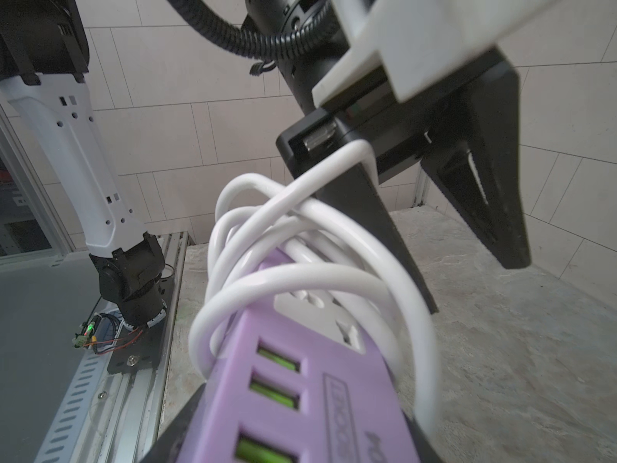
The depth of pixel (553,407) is 33.2 cm.
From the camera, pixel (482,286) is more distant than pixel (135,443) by 24.0 cm.
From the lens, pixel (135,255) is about 37.1 cm away.
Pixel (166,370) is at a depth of 36.6 cm.
